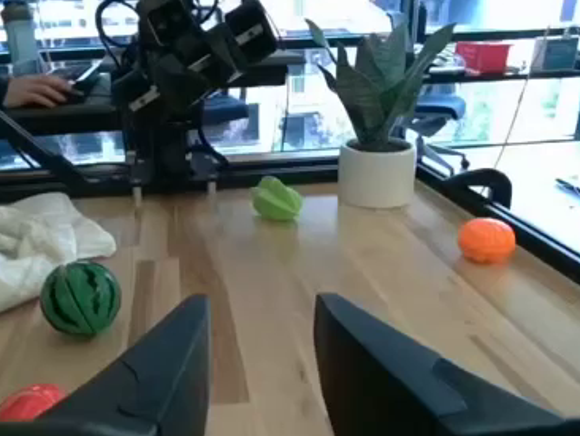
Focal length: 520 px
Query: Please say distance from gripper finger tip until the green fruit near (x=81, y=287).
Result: 31.6 cm
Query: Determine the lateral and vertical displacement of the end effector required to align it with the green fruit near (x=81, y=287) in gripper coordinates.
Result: left 11.6 cm, then down 13.0 cm
